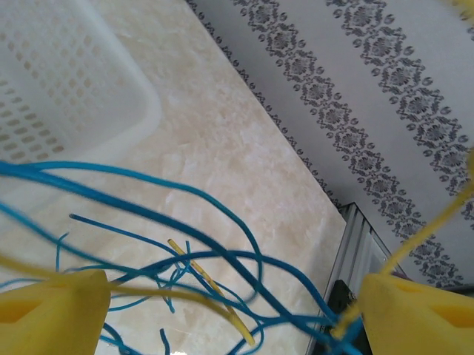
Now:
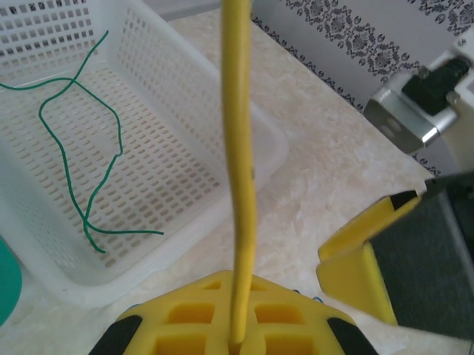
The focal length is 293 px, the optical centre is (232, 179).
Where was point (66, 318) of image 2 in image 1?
out of view
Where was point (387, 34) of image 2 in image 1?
[290, 15]
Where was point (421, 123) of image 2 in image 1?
moved
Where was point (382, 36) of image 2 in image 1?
[285, 15]
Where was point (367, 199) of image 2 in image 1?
[246, 185]
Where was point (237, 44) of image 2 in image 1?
moved
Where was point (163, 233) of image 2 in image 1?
out of view
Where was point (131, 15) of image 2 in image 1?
out of view
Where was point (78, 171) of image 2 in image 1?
out of view
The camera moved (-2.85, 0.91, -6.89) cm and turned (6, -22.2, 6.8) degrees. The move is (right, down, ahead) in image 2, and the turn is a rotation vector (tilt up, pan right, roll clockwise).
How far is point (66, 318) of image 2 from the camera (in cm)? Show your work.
Match in image 1: out of view, so can't triangulate
Depth ≈ 26.9 cm
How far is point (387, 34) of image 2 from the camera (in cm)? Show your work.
Match in image 1: (290, 15)
Lens distortion: small
With the camera's turn undone = (290, 15) rotated by (-6, 22.2, -6.8) degrees = (395, 19)
Shift in y = 19 - 34 = -15 px
Pixels from centre = 19 - 179 = -160 px
Depth = (focal length × move down - pixels from centre × move ahead) / shift = (293 × 0.91 - (-160) × (-6.89)) / (-15) = (266.63 - 1102.4) / (-15) = -835.77 / (-15) = 55.7 cm
